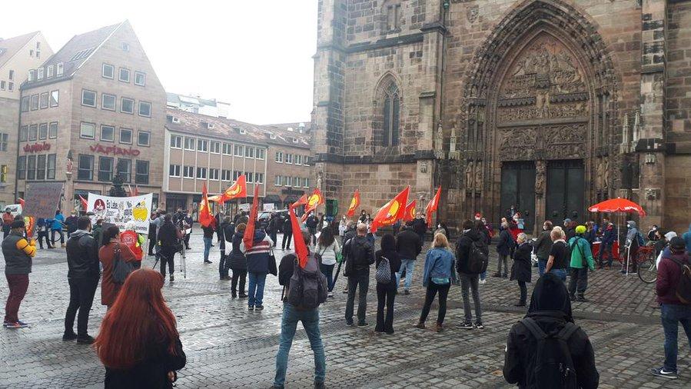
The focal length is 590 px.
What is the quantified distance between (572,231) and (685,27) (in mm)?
14318

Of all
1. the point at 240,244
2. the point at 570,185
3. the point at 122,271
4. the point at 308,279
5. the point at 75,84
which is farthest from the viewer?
the point at 75,84

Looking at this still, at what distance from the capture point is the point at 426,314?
32.6 feet

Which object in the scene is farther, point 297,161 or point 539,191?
point 297,161

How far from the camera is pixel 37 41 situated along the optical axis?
61.5 meters

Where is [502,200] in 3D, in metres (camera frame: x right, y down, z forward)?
(7.73, 0.28, 29.12)

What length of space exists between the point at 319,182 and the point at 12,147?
38.2 meters

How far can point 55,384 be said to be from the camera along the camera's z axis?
21.3 ft

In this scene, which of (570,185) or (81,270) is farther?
(570,185)

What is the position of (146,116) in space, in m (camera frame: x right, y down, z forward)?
(-18.72, -7.34, 55.53)

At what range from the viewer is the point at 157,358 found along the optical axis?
3.58 m

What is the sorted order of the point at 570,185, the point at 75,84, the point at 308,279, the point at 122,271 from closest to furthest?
the point at 308,279
the point at 122,271
the point at 570,185
the point at 75,84

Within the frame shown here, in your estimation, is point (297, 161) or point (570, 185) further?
point (297, 161)

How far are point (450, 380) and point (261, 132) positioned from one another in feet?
212

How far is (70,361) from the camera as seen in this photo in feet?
24.5

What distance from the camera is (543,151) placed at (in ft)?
91.0

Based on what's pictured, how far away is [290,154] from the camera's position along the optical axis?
7125 centimetres

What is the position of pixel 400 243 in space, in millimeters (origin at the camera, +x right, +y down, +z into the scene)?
(1274, 1124, 13594)

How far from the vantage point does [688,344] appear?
9.10 meters

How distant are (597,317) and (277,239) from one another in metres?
23.7

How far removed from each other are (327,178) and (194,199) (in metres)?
32.5

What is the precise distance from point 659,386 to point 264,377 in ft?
15.3

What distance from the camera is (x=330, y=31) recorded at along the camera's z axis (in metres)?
32.3
